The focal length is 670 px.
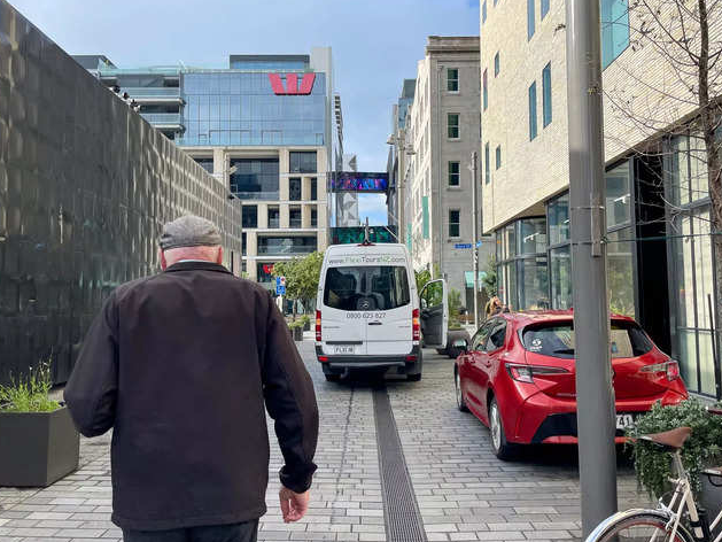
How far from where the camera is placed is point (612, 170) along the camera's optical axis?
13.8 m

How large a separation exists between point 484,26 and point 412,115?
122 ft

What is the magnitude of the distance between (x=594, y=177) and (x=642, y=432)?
63.7 inches

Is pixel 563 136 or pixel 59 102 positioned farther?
pixel 563 136

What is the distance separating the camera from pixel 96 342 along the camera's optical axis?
2.26 metres

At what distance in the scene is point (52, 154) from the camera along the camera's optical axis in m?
11.6

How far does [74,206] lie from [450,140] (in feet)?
116

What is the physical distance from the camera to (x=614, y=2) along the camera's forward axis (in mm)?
12743

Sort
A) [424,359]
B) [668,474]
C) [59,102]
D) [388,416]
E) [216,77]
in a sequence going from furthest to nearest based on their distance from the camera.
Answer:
[216,77] → [424,359] → [59,102] → [388,416] → [668,474]

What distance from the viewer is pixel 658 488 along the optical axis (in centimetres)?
405

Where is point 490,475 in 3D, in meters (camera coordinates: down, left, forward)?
(1.92, -1.21, 6.27)

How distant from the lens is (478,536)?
181 inches

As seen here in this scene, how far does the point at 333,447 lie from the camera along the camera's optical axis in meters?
7.59

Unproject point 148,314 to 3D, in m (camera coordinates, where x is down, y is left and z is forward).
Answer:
(0.15, 0.72, 2.25)

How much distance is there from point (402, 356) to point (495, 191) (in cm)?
1243

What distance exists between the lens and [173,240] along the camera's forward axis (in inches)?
97.4

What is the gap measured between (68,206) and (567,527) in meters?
10.7

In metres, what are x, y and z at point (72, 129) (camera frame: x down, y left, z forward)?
(-2.65, 5.40, 12.48)

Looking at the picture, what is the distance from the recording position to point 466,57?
148 ft

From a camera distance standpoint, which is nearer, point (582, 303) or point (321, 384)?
point (582, 303)

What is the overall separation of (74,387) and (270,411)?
0.68m

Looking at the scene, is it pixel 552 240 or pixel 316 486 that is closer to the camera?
pixel 316 486

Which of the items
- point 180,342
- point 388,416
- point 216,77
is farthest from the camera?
point 216,77
